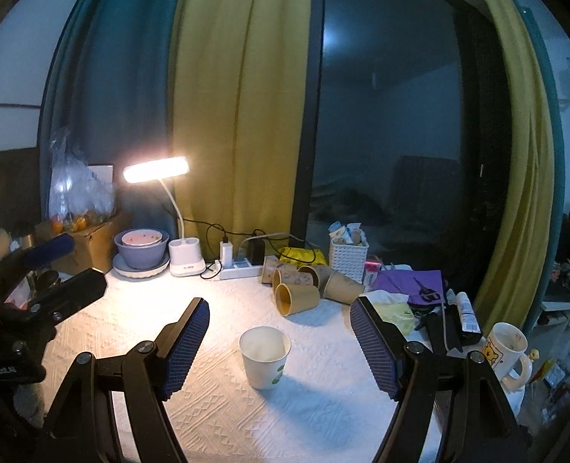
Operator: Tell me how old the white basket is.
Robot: The photo can't show how old the basket is, so I can't tell.
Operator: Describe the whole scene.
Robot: A table with a white covering stands in front of a tall, dark window framed by yellow and blue curtains. A lit white lamp, stacked bowls, several tan cups lying on their sides, an upright white cup, a white basket and a purple cloth are spread over it. Black gripper parts fill the lower foreground.
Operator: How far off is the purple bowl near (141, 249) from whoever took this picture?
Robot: Approximately 20.5 inches
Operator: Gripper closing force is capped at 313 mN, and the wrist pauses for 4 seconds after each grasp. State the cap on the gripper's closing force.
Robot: The closing force is capped at 313 mN.
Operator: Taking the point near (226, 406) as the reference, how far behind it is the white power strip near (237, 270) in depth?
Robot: Approximately 14.6 inches
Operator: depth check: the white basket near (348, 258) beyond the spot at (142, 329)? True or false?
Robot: True
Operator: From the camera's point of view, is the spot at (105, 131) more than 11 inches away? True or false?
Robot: True
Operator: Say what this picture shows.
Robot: A robot's black gripper fingers reach over a white-covered table holding cups, a lit lamp, a basket and other household items, with a large dark window behind.
